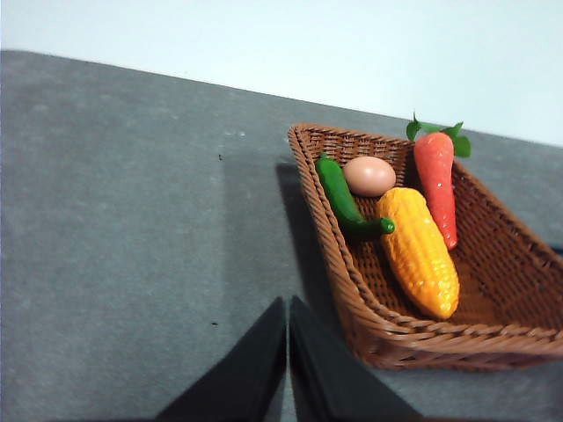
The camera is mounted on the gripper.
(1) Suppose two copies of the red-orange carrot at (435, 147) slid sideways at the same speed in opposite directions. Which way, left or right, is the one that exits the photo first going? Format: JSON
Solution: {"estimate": "right"}
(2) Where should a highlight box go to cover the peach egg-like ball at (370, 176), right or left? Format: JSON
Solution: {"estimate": "right"}
